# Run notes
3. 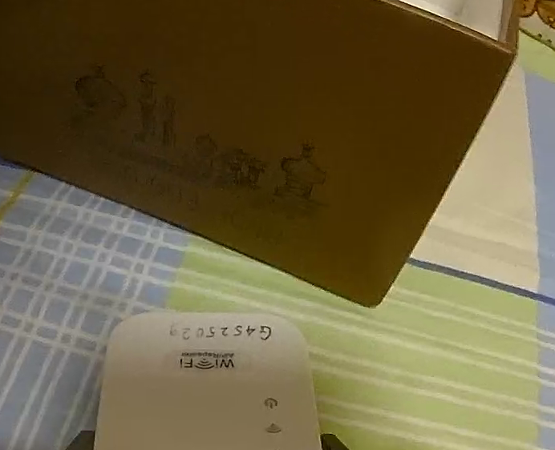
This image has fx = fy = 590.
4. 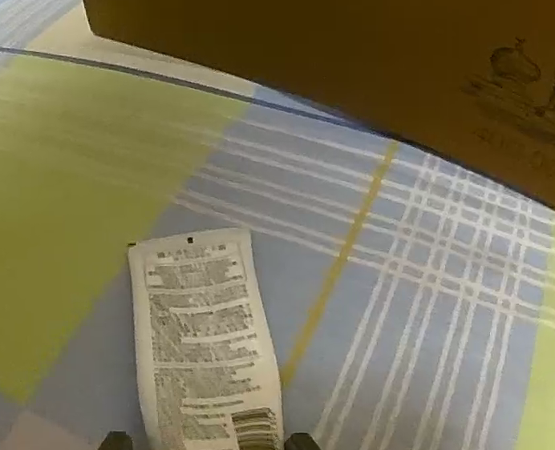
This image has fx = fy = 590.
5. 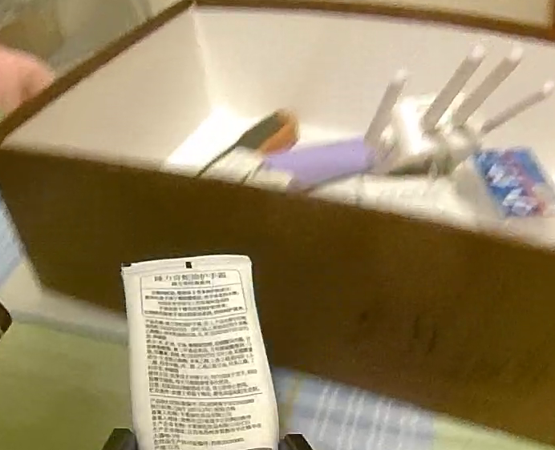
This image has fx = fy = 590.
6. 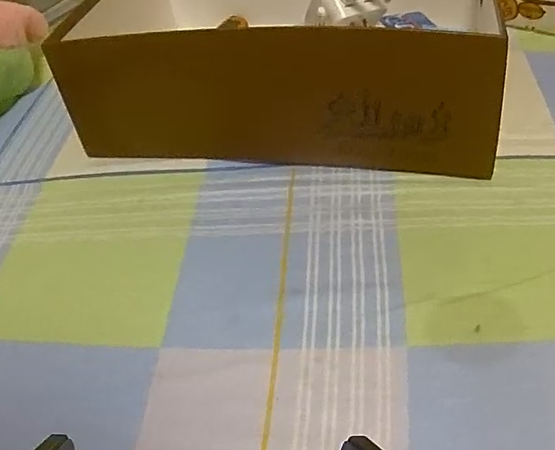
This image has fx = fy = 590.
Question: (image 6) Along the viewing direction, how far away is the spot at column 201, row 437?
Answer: around 30.7 cm

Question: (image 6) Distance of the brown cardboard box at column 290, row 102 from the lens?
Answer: around 42.7 cm

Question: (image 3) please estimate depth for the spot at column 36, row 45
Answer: around 18.0 cm

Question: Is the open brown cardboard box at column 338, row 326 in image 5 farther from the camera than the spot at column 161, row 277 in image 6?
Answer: no

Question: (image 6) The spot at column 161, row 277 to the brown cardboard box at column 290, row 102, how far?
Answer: around 15.4 cm

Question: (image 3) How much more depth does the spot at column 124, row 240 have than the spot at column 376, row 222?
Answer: around 3.6 cm

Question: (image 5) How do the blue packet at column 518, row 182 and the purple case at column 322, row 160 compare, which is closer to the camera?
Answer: the blue packet

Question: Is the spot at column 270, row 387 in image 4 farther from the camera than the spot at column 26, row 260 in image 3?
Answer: no

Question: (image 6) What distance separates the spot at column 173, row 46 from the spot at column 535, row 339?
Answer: around 30.6 cm

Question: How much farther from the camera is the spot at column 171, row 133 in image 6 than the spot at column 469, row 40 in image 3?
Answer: 34.2 cm

